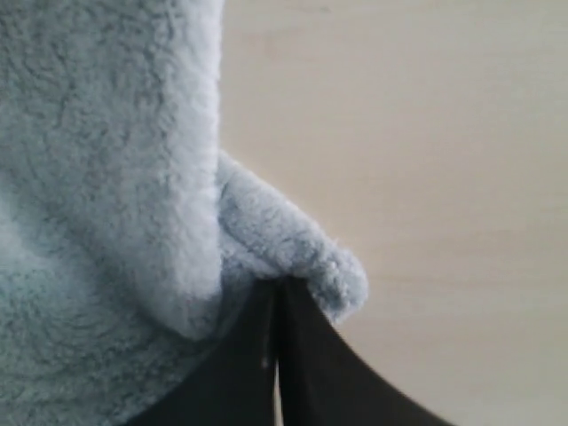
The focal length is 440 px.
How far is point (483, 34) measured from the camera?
10.5 cm

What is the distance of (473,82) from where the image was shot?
4.27 inches

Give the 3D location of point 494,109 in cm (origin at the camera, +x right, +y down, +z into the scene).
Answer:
(5.3, -2.1, 11.1)

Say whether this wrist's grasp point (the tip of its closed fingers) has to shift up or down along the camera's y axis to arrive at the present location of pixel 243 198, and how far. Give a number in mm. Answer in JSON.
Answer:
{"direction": "up", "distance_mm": 31}

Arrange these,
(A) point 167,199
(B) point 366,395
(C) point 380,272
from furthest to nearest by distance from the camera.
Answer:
(C) point 380,272
(A) point 167,199
(B) point 366,395

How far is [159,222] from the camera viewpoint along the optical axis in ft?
0.339

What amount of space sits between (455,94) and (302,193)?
0.045 metres

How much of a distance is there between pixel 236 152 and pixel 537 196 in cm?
8.1

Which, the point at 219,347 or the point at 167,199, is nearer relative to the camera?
the point at 219,347

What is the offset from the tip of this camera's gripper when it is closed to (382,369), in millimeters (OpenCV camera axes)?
(31, 21, 13)

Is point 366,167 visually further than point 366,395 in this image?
Yes

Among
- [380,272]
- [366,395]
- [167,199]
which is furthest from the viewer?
[380,272]

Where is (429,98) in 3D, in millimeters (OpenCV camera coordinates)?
(37, -24, 109)

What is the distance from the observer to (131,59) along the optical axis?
9.6cm

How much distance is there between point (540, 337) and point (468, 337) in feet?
0.075

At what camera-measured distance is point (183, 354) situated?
0.380 feet

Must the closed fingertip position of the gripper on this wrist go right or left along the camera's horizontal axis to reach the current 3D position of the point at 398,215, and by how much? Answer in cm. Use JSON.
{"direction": "right", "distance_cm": 3.2}

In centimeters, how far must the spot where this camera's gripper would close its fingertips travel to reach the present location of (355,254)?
2.6

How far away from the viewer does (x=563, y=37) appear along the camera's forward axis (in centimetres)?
10.6

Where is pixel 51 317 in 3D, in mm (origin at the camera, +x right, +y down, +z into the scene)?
(-57, 31, 109)

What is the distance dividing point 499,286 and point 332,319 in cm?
5.0

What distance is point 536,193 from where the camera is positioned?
119 mm

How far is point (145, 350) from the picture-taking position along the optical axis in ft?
0.375

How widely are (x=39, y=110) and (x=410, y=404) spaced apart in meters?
0.094

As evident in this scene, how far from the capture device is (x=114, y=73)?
97 mm

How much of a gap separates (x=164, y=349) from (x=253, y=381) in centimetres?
5.3
